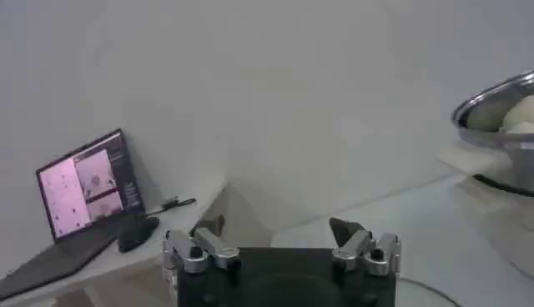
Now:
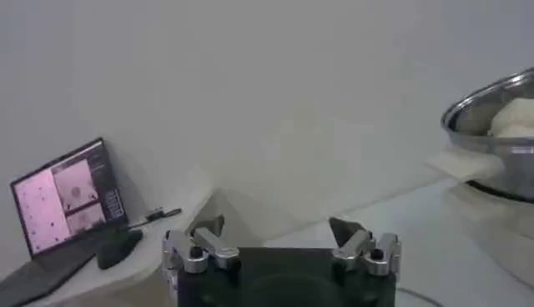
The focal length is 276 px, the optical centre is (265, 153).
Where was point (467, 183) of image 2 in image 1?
[475, 177]
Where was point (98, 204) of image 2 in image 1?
[117, 193]
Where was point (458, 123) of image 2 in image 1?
[469, 121]
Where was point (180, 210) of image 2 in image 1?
[194, 200]
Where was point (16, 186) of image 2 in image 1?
[41, 173]
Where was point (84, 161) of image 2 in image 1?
[104, 151]
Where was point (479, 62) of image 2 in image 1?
[494, 59]
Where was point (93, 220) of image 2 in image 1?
[112, 208]
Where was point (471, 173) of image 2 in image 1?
[478, 168]
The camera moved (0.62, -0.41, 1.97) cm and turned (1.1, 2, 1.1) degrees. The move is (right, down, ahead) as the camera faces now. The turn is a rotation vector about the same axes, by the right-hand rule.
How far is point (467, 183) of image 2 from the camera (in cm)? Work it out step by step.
In image 1: (475, 177)
Lens distortion: small
Without the rotation = (475, 177) rotated by (-1.1, -2, -1.1) degrees = (461, 178)
Shift in x = 461 - 467 = -6 px, too small to triangulate
Estimated depth ~ 36.1 cm
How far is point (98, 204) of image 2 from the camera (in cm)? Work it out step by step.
In image 1: (117, 193)
Lens distortion: small
Without the rotation = (117, 193) rotated by (-1.1, -2, -1.1) degrees = (105, 202)
Shift in x = 105 - 98 = 7 px, too small to triangulate
Estimated depth ~ 76.7 cm
